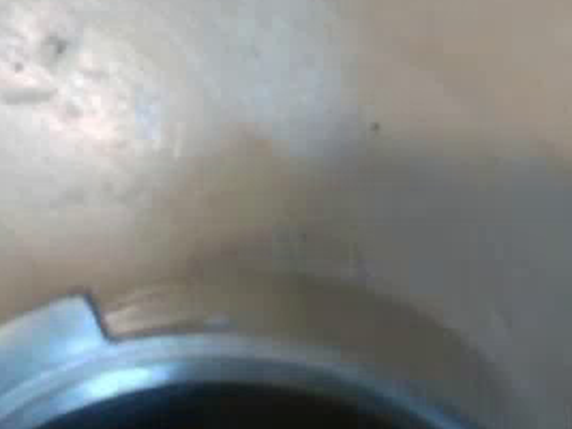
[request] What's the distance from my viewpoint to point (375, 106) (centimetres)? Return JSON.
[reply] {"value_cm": 12.4}
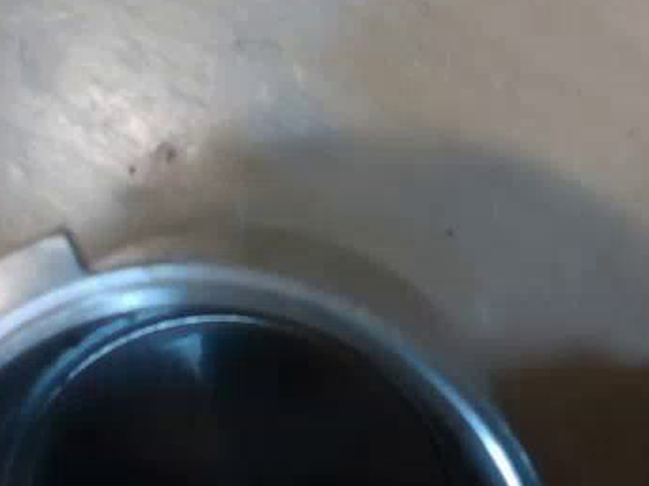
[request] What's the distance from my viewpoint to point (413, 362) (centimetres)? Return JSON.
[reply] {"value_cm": 9.0}
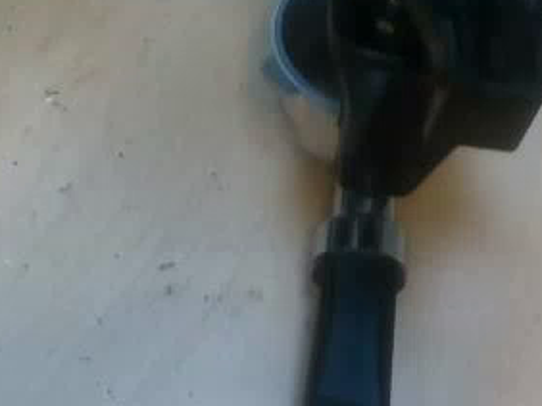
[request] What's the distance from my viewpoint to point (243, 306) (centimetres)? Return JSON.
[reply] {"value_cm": 33.0}
